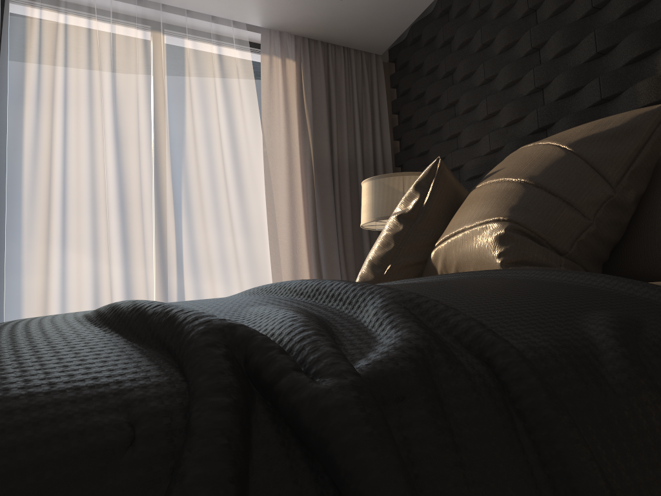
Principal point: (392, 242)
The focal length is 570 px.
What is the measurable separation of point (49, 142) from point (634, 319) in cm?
335

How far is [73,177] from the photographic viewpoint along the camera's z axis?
3.09 m

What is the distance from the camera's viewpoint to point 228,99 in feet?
12.0

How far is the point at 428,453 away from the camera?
274 millimetres

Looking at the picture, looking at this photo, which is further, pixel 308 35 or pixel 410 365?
pixel 308 35

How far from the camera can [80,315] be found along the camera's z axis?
50 cm

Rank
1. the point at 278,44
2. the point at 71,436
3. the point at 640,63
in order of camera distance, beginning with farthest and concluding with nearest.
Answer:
the point at 278,44
the point at 640,63
the point at 71,436

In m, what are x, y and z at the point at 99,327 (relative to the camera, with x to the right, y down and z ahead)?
(-0.20, 0.06, 0.39)

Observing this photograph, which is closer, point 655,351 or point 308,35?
point 655,351

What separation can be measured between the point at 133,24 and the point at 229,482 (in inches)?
147

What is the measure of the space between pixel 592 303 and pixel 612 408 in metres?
0.16

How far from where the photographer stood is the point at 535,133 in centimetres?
276

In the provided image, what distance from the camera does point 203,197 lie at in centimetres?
351

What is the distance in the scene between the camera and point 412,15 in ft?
12.4

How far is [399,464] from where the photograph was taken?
0.80ft

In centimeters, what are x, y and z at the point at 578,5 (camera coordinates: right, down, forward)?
(81, -103, 248)

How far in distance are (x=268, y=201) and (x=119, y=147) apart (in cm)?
92

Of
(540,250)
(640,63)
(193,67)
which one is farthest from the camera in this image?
(193,67)

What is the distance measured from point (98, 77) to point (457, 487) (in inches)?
140

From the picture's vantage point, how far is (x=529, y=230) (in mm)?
1173

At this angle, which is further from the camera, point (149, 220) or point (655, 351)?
point (149, 220)

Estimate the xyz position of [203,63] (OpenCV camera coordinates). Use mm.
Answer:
(-1199, -1129, 3587)

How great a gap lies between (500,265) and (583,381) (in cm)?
82
